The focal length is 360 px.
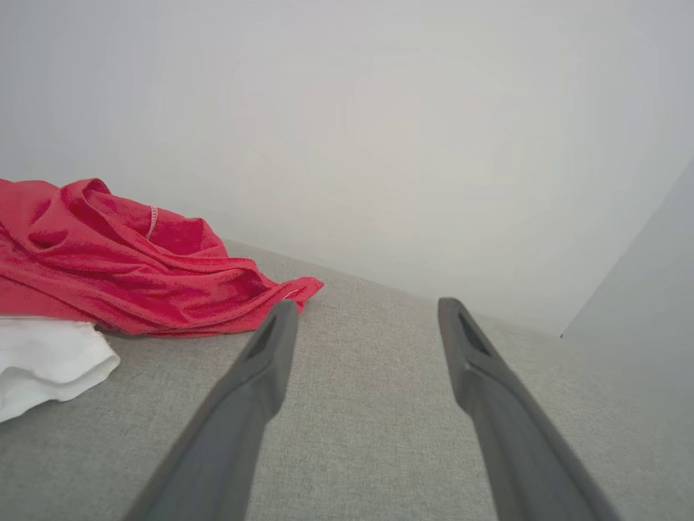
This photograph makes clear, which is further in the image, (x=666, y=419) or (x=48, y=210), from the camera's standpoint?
(x=666, y=419)

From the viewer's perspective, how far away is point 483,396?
0.069m

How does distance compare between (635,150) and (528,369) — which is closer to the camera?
(528,369)

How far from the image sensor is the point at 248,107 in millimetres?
530

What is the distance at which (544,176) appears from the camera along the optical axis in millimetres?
592

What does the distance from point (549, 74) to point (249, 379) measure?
2.055 ft

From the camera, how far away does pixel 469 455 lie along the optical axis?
0.259 meters

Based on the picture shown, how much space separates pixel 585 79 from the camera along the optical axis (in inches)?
20.15

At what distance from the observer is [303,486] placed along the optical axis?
21.3 centimetres

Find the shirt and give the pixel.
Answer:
[56,268]

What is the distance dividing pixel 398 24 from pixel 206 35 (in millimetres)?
265

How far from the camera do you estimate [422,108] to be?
1.753ft

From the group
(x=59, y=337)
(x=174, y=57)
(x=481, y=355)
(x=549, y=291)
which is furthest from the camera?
(x=549, y=291)

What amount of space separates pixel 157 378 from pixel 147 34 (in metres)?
0.475

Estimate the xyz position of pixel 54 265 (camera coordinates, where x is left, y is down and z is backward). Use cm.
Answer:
(19.9, 0.4, -25.0)

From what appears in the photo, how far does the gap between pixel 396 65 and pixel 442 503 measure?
1.712 ft

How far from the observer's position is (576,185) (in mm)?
601

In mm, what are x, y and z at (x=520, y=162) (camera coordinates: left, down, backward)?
(-294, -167, -579)
